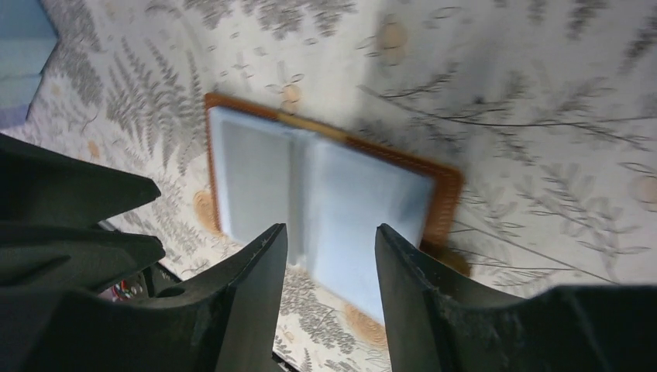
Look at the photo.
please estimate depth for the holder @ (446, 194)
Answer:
14.8 centimeters
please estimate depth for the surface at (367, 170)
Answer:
15.9 centimeters
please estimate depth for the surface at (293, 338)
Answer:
27.0 centimeters
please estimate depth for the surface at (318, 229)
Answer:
19.2 centimeters
